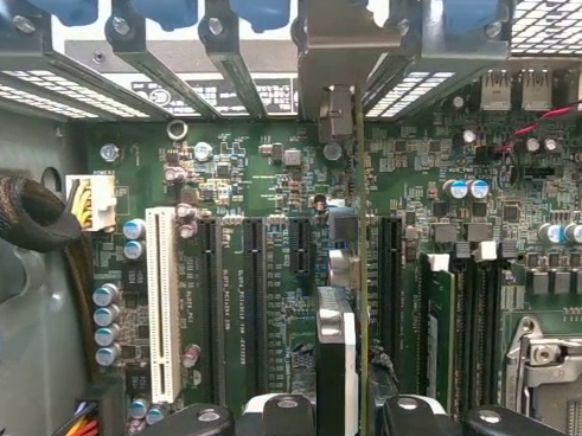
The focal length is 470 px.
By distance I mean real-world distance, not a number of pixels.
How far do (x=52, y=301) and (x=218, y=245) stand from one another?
0.072 m

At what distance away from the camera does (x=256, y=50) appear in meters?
0.212

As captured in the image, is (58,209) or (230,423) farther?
(58,209)

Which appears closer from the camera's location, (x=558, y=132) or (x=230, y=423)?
(x=230, y=423)

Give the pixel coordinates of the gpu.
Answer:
(340, 337)

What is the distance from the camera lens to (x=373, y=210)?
213mm

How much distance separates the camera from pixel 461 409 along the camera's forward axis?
21.6 centimetres

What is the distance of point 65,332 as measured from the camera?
207mm

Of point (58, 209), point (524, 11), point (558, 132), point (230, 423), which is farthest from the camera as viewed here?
point (558, 132)

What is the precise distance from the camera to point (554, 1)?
12.1 centimetres

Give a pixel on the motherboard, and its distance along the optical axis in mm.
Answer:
(506,230), 212 mm

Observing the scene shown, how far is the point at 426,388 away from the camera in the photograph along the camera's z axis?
21.3cm

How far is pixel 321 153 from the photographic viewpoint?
212 millimetres

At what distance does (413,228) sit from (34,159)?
161 mm

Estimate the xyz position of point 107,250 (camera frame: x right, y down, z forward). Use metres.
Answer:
(-0.083, 0.015, 0.216)

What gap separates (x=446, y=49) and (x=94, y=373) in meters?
0.201

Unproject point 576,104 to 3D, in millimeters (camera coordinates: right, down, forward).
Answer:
(106, -42, 166)

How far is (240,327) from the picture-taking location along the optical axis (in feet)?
0.714

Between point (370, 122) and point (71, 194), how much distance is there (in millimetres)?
129
